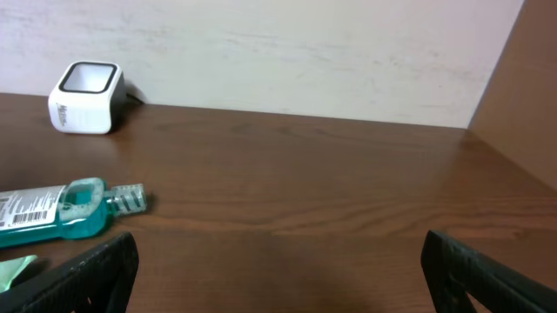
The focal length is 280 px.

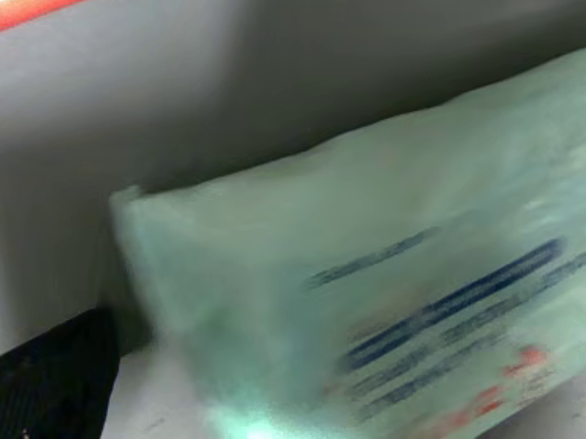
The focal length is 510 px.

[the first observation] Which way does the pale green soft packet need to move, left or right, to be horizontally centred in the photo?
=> Right.
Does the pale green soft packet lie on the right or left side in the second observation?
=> Right.
